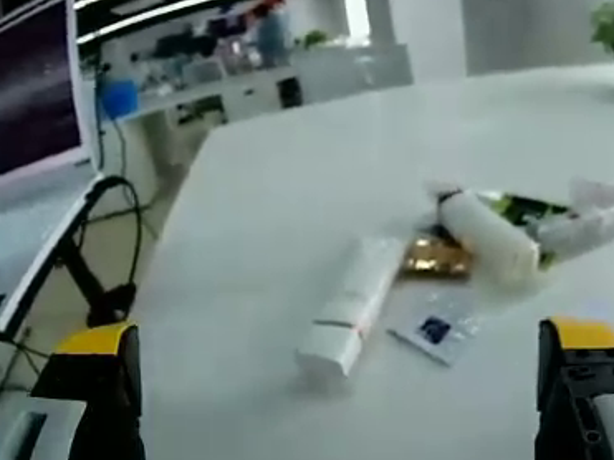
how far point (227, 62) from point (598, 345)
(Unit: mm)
3751 mm

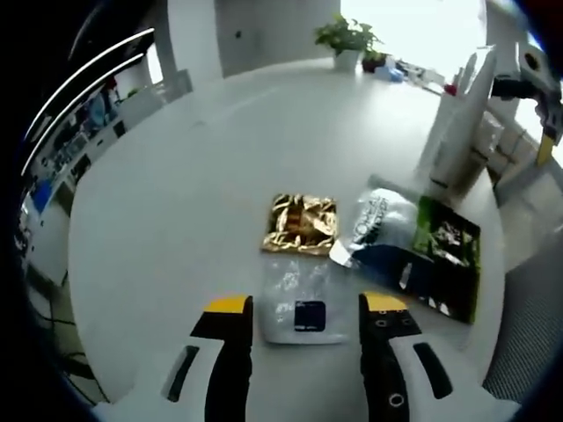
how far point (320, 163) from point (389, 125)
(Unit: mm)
194 mm

